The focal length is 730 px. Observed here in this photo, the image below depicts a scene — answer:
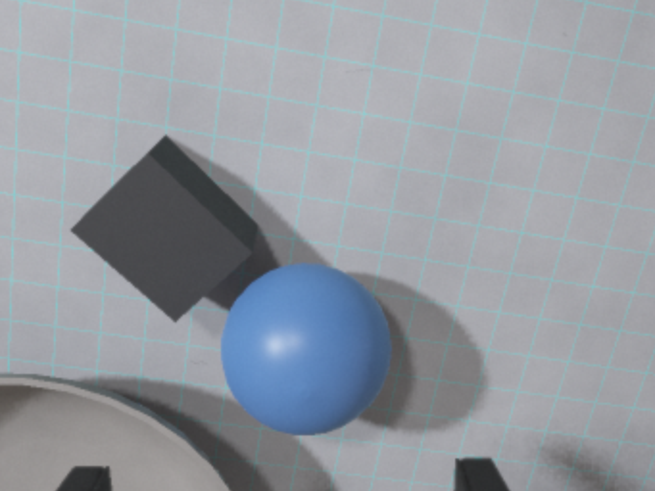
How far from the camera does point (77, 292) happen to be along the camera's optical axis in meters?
0.311

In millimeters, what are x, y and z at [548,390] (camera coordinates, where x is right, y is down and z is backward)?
(102, 67, -333)

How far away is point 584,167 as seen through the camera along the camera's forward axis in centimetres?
29.6

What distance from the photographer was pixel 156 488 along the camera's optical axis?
0.341 metres

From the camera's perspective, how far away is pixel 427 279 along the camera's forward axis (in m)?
0.312

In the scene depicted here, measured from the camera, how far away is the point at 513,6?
27.3cm

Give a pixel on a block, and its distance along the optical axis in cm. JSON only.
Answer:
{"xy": [168, 229], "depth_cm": 26.7}

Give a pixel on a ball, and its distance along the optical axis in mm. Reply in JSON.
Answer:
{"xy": [306, 350], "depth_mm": 252}

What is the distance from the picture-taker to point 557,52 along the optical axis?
28.0 centimetres

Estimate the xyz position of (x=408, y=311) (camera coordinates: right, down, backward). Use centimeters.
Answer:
(3.5, 2.9, -31.7)

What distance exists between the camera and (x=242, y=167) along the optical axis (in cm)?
29.3

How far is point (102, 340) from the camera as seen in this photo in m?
0.319
